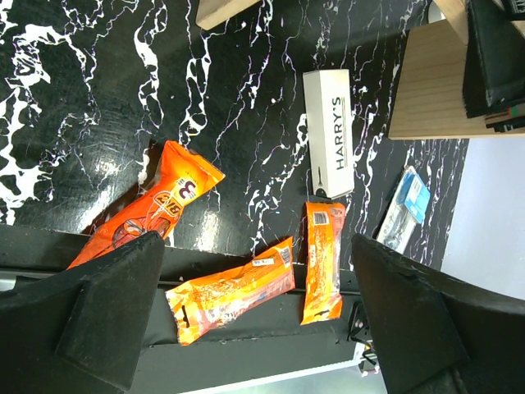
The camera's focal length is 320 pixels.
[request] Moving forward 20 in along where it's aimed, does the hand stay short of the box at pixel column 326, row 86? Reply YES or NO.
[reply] NO
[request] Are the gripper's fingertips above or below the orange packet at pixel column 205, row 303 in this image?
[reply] The gripper's fingertips appear above the orange packet at pixel column 205, row 303 in the image.
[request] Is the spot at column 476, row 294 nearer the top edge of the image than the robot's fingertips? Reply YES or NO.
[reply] NO.
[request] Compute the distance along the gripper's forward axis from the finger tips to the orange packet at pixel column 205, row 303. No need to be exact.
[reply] Something like 2 in.
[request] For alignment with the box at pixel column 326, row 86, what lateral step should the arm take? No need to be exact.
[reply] About 3 in to the right.
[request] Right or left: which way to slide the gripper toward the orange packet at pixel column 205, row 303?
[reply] My answer: left.
